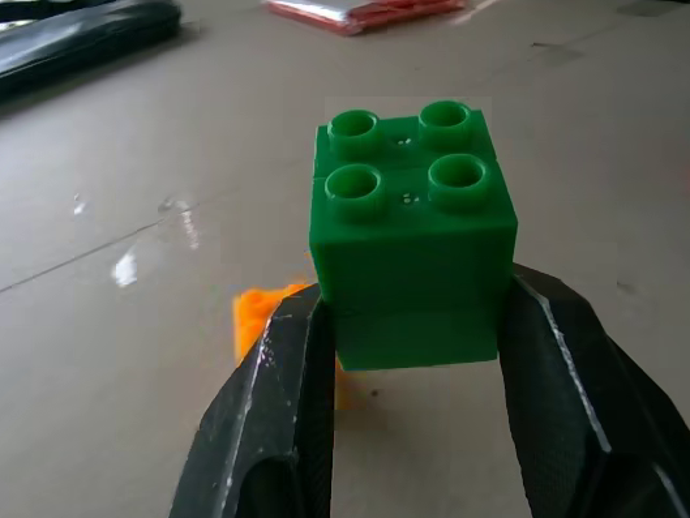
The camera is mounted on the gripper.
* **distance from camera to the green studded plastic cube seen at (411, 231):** 3.2in.
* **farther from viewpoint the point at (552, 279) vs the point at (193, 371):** The point at (193, 371).
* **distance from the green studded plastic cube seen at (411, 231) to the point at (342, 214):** 0.5in.
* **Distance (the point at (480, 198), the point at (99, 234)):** 10.2in.
